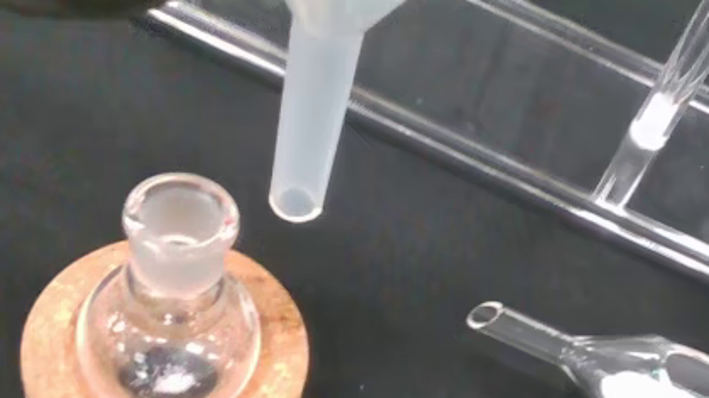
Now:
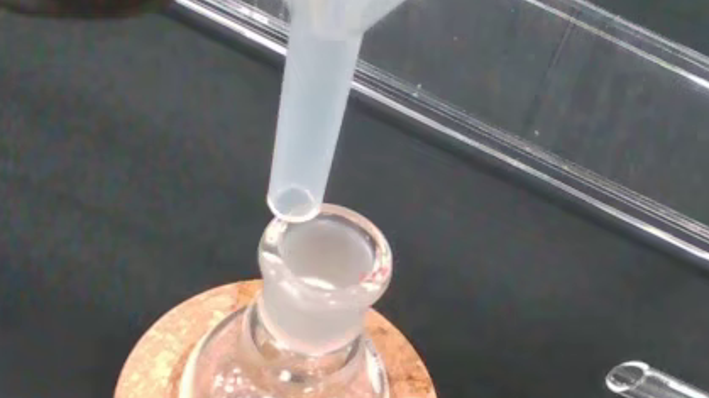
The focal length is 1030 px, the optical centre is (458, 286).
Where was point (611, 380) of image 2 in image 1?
[472, 318]
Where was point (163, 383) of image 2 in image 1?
[64, 325]
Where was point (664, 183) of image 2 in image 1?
[536, 145]
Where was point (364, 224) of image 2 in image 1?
[213, 187]
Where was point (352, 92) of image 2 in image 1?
[253, 67]
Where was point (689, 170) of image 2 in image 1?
[561, 132]
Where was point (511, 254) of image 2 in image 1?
[393, 211]
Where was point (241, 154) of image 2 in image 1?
[148, 126]
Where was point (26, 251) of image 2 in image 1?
out of view
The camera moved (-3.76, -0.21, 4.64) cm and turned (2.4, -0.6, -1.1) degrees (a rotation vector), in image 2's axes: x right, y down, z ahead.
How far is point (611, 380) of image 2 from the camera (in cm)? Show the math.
In image 1: (472, 318)
Lens distortion: small
With the camera's turn undone = (472, 318) rotated by (-2.4, 0.6, 1.1) degrees = (482, 362)
Shift in x = 482 - 611 = -129 px
Pixels from centre = 482 - 458 = 24 px
Depth = (focal length * move right - pixels from centre * move ahead) / shift = (1030 * (-3.76) - 24 * 4.64) / (-129) = (-3872.8 - 111.36) / (-129) = -3984.16 / (-129) = 30.9 cm
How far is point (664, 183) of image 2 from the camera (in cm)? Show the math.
In image 1: (536, 145)
Lens distortion: small
With the camera's turn undone = (536, 145) rotated by (-2.4, 0.6, 1.1) degrees = (549, 190)
Shift in x = 549 - 664 = -115 px
Pixels from centre = 549 - 458 = 91 px
Depth = (focal length * move right - pixels from centre * move ahead) / shift = (1030 * (-3.76) - 91 * 4.64) / (-115) = (-3872.8 - 422.24) / (-115) = -4295.04 / (-115) = 37.3 cm
